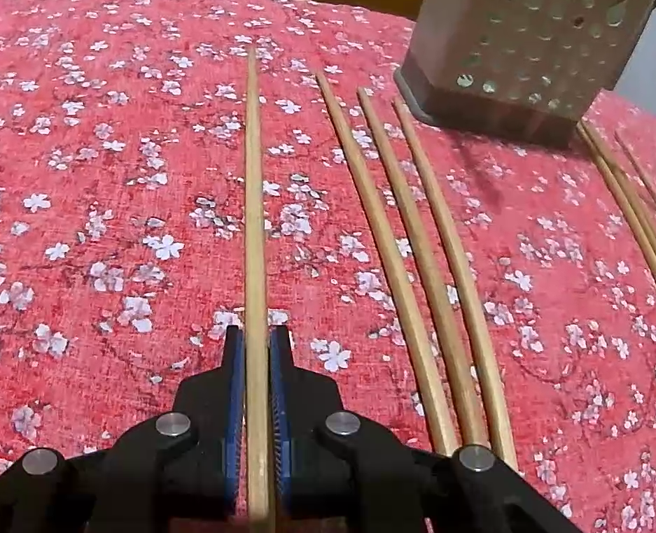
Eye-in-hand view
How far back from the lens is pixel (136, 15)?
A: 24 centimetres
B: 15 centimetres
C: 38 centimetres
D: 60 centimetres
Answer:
A
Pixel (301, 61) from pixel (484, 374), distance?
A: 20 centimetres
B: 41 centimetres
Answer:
A
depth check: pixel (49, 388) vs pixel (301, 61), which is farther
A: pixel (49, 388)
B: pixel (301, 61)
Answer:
B
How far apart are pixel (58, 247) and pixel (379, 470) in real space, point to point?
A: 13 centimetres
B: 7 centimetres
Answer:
A
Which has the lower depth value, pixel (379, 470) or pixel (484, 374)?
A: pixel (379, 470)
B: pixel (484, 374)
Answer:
A
